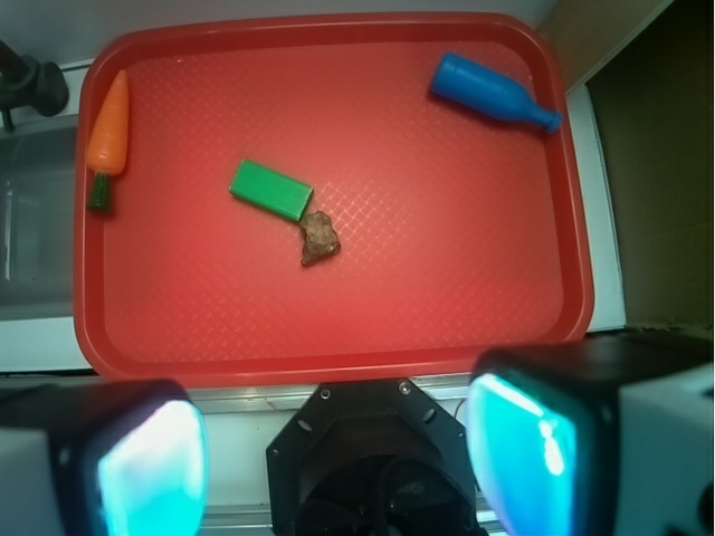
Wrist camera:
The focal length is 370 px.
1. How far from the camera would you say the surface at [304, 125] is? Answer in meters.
Approximately 0.314 m.
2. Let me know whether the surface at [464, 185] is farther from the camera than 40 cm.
no
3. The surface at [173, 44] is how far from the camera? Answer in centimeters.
31.2 cm from the camera.
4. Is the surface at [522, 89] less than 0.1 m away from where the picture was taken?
no
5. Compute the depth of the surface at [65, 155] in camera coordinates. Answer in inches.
About 12.5 in from the camera.
